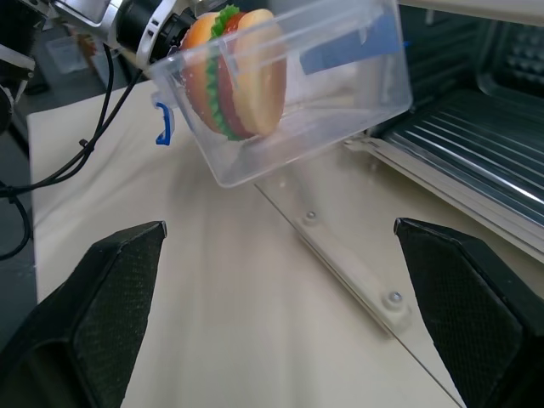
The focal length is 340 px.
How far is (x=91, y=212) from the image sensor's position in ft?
1.248

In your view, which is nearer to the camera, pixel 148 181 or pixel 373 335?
pixel 373 335

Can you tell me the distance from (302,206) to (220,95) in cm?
16.4

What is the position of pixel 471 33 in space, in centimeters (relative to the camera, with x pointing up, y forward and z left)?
(18.8, 37.4, -22.9)

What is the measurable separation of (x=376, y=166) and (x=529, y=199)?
0.148 metres

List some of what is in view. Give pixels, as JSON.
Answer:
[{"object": "wire rack", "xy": [484, 127]}]

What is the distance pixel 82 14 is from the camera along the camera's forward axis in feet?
0.903

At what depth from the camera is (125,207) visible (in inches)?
15.05

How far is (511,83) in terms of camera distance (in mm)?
395

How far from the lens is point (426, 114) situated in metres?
0.383

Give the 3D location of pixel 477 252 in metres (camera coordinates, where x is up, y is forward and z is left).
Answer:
(-0.011, 0.069, -0.044)

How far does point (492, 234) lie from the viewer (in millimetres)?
289

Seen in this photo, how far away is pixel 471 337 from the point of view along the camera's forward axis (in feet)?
0.218

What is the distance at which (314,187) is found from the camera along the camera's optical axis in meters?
0.368

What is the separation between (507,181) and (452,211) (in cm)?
5.1

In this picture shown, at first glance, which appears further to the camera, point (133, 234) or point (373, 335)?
point (373, 335)

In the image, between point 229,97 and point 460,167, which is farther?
point 460,167

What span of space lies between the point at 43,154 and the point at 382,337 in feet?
1.655
